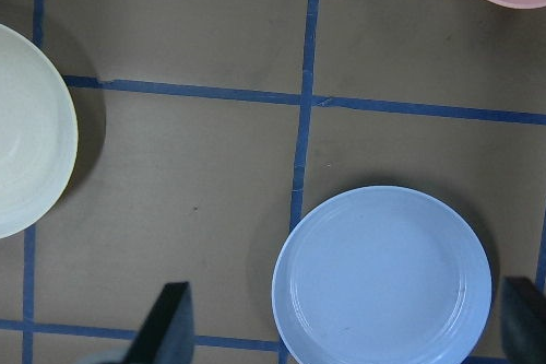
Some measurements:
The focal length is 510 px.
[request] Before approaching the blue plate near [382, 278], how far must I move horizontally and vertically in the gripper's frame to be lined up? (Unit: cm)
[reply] Shift 6 centimetres to the right and 14 centimetres down.
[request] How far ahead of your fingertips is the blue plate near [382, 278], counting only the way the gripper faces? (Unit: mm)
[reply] About 308 millimetres, forward only.
